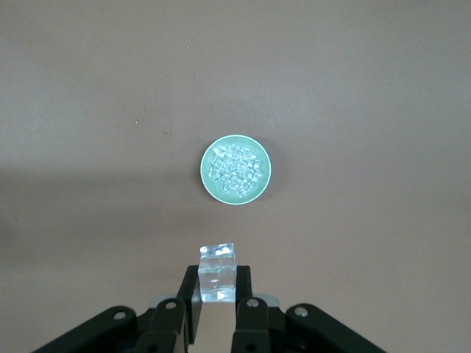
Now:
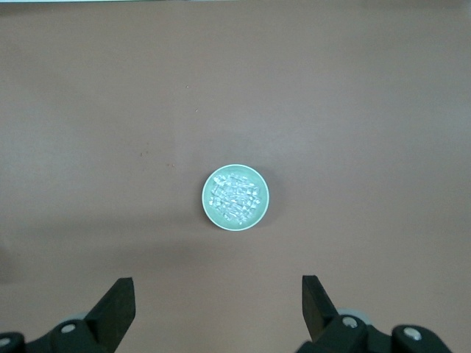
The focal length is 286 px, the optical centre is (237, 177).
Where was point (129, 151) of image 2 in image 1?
[125, 117]
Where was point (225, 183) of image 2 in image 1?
[225, 154]
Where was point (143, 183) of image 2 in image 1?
[139, 151]
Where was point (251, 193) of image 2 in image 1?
[252, 166]
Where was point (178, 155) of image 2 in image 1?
[176, 123]
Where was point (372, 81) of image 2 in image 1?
[392, 46]
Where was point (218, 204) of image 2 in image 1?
[217, 176]
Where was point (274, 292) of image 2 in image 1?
[272, 266]
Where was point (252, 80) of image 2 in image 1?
[258, 41]
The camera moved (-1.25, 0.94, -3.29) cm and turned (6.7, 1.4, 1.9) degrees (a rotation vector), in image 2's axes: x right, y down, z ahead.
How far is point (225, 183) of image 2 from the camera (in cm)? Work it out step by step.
Match in image 1: (225, 154)
Lens distortion: small
With the camera's turn undone = (225, 154) rotated by (-6.7, -1.4, -1.9) degrees = (218, 188)
Parallax in x = 218 - 225 = -7 px, too small to triangulate
Depth by eye ≈ 59.9 cm
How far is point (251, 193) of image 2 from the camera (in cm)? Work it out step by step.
Match in image 1: (252, 166)
Lens distortion: small
With the camera's turn undone = (252, 166) rotated by (-6.7, -1.4, -1.9) degrees = (245, 199)
Parallax in x = 245 - 251 = -6 px, too small to triangulate
Depth by eye ≈ 60.1 cm
